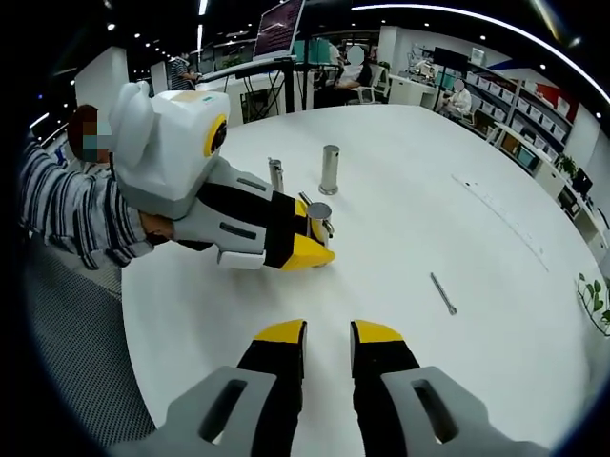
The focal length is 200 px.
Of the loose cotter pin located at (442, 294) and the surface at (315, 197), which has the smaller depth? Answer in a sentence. Of the loose cotter pin located at (442, 294) and the surface at (315, 197), the camera is closer to the loose cotter pin located at (442, 294).
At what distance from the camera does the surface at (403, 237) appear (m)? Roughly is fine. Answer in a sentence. From the viewpoint of this photo, the surface at (403, 237) is 0.22 m away.
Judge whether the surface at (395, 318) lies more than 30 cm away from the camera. No.
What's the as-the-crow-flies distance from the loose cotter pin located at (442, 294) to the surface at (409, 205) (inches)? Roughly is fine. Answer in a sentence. As the crow flies, the loose cotter pin located at (442, 294) to the surface at (409, 205) is 5 in.
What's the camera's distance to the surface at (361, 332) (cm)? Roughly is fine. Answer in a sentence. The camera sees the surface at (361, 332) at a depth of 9 cm.
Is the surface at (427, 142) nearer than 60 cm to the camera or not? Yes.
